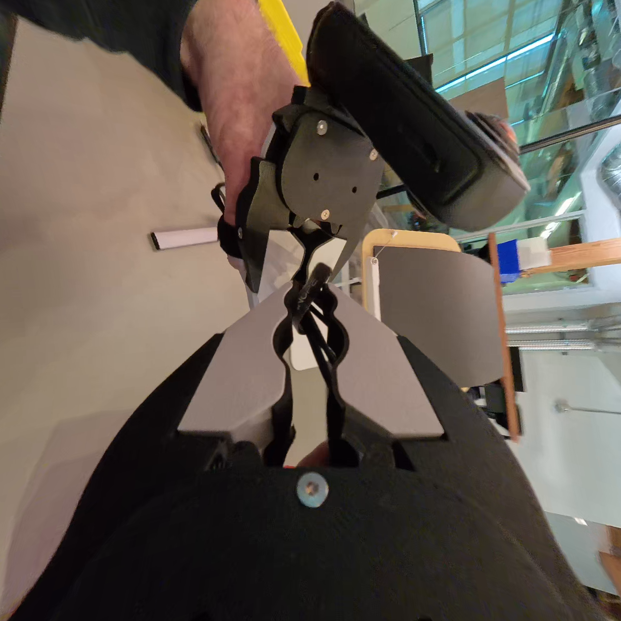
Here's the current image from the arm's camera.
Q: Of the silver bar-shaped hub at column 183, row 238 and the wood-rimmed dark board at column 430, row 302, which one is farther from the camera?
[1] the wood-rimmed dark board
[2] the silver bar-shaped hub
A: 1
Q: What depth does the camera see the grey table at column 84, row 268 at?
[1] 25.2 cm
[2] 16.3 cm
A: 1
Q: In terms of distance to the camera, which is greater: the spot at pixel column 14, row 24 or the spot at pixel column 470, row 259?
[1] the spot at pixel column 14, row 24
[2] the spot at pixel column 470, row 259
A: 2
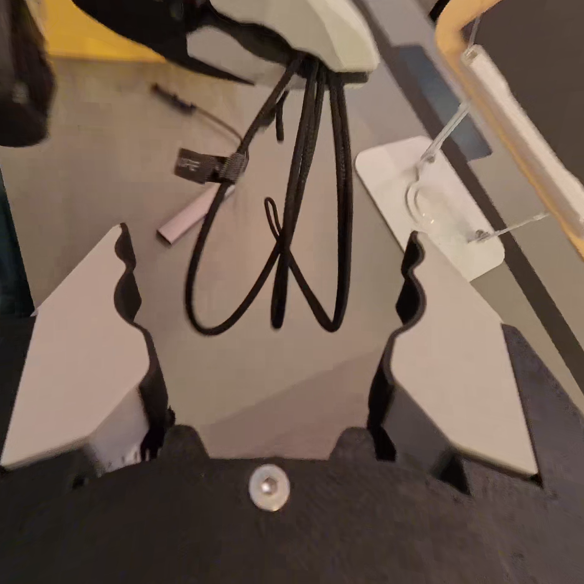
Q: Of the slim grey metal hub at column 190, row 218 and the spot at pixel column 13, row 354, which one is farther from the camera?
[1] the slim grey metal hub at column 190, row 218
[2] the spot at pixel column 13, row 354
A: 1
Q: What depth does the camera see the spot at pixel column 537, row 94 at?
[1] 31.3 cm
[2] 53.9 cm
A: 1
Q: In terms of distance to the camera, which is greater: the spot at pixel column 62, row 192 or the spot at pixel column 93, row 390?
[1] the spot at pixel column 93, row 390
[2] the spot at pixel column 62, row 192
A: 2
